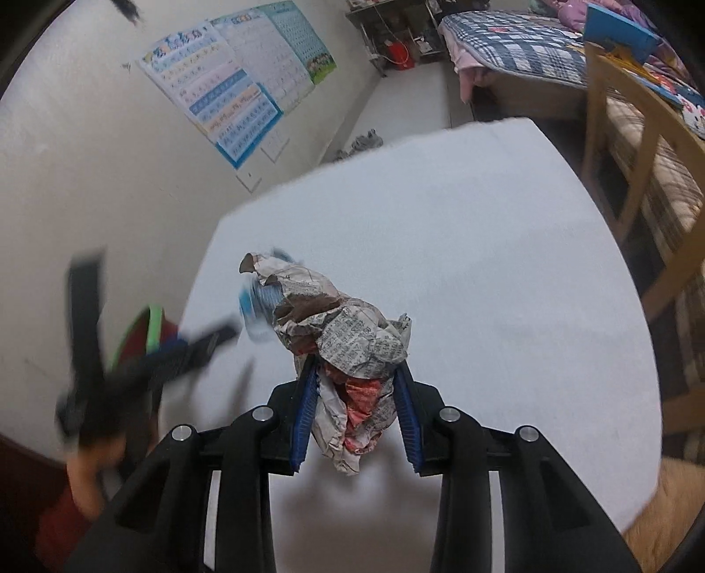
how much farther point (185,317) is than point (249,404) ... 131 mm
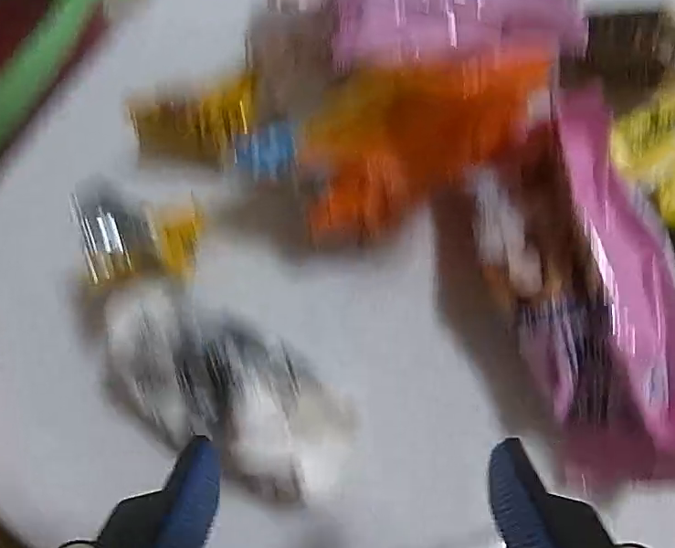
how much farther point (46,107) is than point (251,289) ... 83 mm
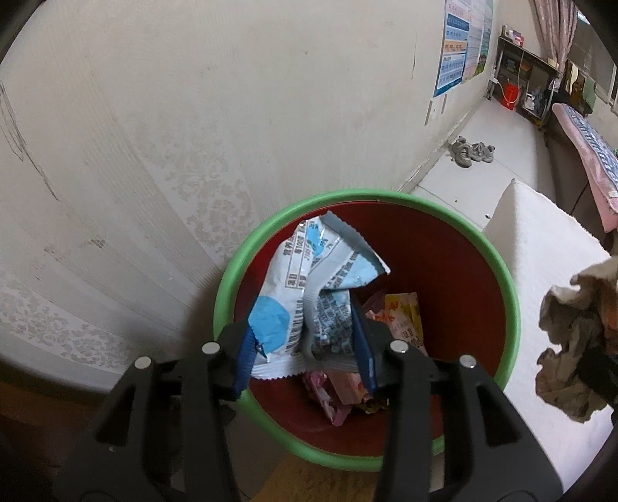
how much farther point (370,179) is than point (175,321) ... 226 mm
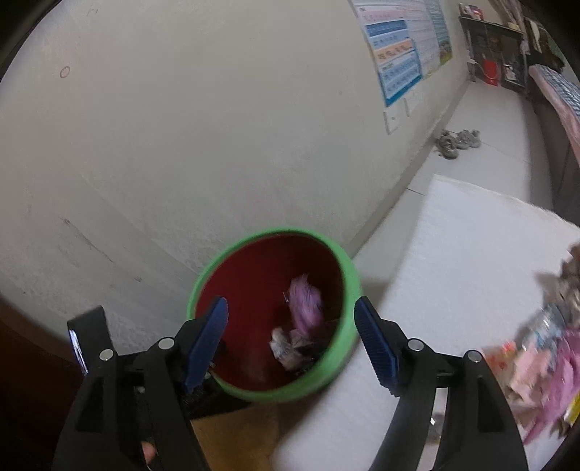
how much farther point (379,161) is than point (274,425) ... 421 mm
